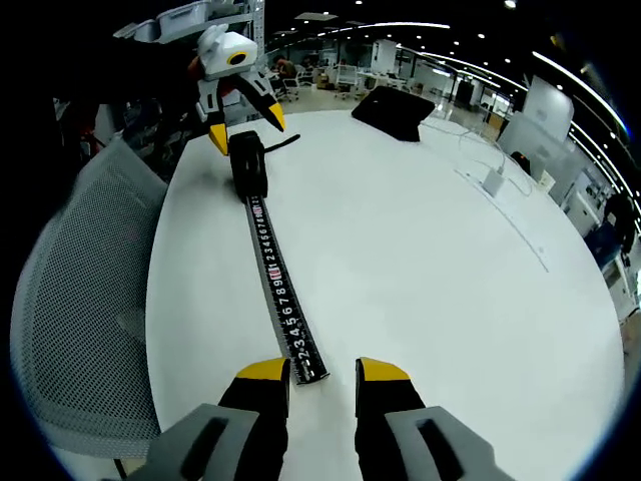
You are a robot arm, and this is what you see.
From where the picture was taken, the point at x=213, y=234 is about 24 cm away.
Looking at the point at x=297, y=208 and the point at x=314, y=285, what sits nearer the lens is the point at x=314, y=285.
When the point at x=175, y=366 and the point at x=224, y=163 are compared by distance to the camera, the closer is the point at x=175, y=366.
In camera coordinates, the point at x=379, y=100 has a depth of 48 cm.
